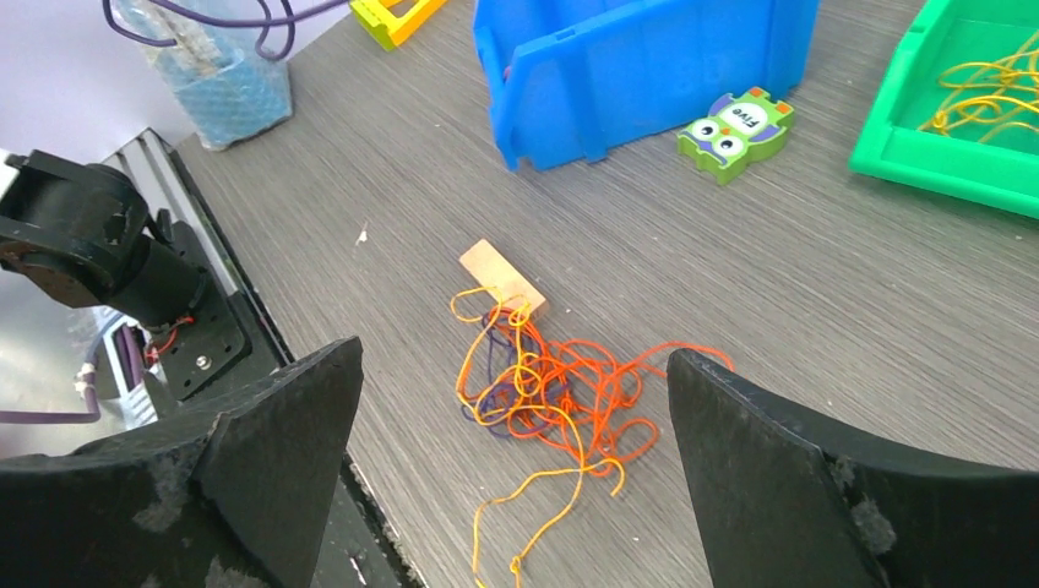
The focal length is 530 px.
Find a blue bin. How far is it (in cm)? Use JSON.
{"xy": [608, 70], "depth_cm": 34.5}
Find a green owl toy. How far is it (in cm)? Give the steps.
Location: (738, 137)
Edge pixels: (698, 168), (774, 103)
Apparent size = √((774 - 698)² + (168 - 103)²) = 100 px
Real size ≈ 6.8 cm
Distance = focal length × real size / apparent size = 530 × 6.8 / 100 = 36.0 cm
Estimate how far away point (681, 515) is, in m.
0.28
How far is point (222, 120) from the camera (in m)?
0.54
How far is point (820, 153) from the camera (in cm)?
35.7
